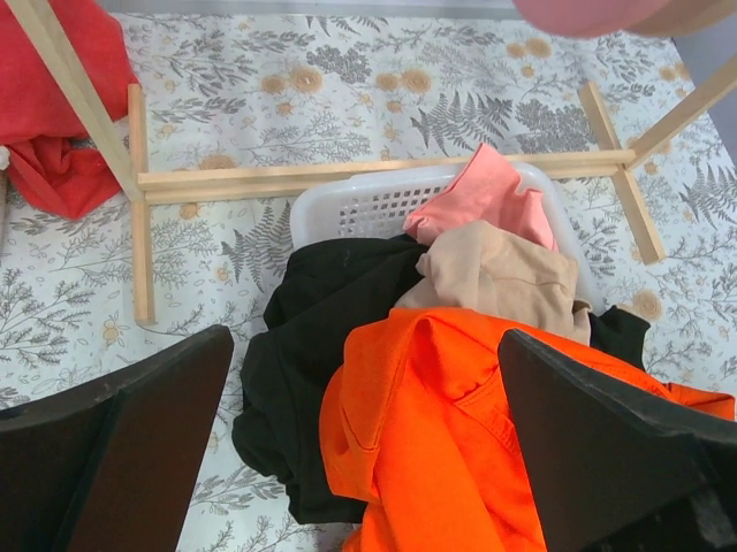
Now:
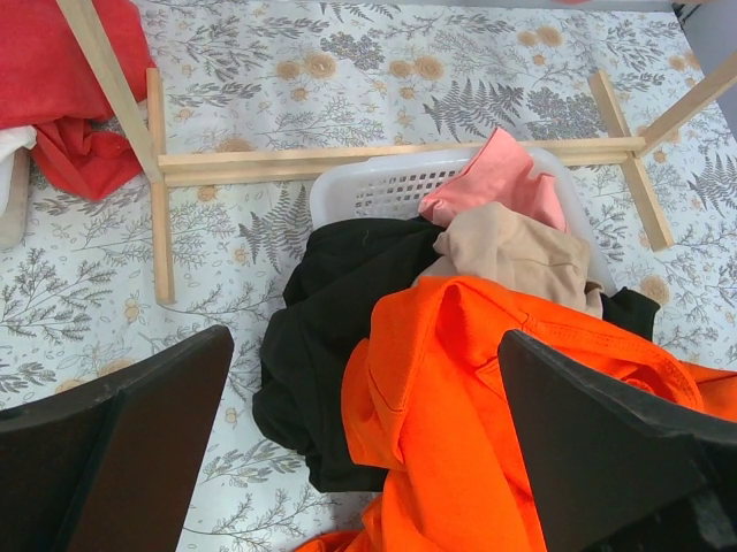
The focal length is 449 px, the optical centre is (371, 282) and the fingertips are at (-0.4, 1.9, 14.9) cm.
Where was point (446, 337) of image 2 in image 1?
[421, 369]
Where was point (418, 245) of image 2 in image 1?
[400, 266]
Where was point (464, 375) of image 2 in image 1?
[442, 407]
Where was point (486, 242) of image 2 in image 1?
[468, 264]
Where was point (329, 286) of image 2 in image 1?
[309, 310]
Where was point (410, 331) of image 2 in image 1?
[381, 366]
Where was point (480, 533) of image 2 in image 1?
out of view
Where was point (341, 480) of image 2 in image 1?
[320, 511]
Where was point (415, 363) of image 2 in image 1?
[386, 400]
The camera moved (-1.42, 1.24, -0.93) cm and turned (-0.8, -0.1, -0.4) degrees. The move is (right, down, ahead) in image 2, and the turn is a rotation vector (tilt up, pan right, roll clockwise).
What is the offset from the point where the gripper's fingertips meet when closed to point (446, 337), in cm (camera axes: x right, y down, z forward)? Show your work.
Same point in image 1: (421, 369)
Lens distortion: small
Without the rotation = (421, 369) rotated by (0.8, 0.1, 0.4) degrees = (421, 363)
Shift in y = 363 - 337 = 26 px
Pixels from centre = 363 - 282 = 81 px
Depth = (focal length × move down - pixels from centre × move ahead) / shift = (449 × 1.24 - 81 × (-0.93)) / 26 = (556.76 - (-75.33)) / 26 = 632.09 / 26 = 24.3 cm
Right of the camera = (x - centre x) × depth / focal length = (446 - 371) × 24.3 / 449 = 4.1 cm
Down from the camera = (y - centre y) × depth / focal length = (337 - 282) × 24.3 / 449 = 3.0 cm
Offset = (right, down, depth) - fingertips = (4.1, 3.0, 24.3) - (-0.4, 1.9, 14.9) = (4.5, 1.1, 9.4) cm
Is that point where the fingertips would close? no
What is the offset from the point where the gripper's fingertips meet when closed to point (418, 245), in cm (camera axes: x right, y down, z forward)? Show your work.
Same point in image 1: (400, 266)
Lens distortion: small
Without the rotation = (400, 266) rotated by (0.8, 0.1, 0.4) degrees = (401, 260)
Shift in x = 401 - 418 = -17 px
Pixels from centre = 401 - 371 = 30 px
Depth = (focal length × move right - pixels from centre × move ahead) / shift = (449 × (-1.42) - 30 × (-0.93)) / (-17) = (-637.58 - (-27.9)) / (-17) = -609.68 / (-17) = 35.9 cm
Right of the camera = (x - centre x) × depth / focal length = (418 - 371) × 35.9 / 449 = 3.8 cm
Down from the camera = (y - centre y) × depth / focal length = (245 - 282) × 35.9 / 449 = -3.0 cm
Offset = (right, down, depth) - fingertips = (3.8, -3.0, 35.9) - (-0.4, 1.9, 14.9) = (4.2, -4.9, 21.0) cm
Is that point where the fingertips would close? no
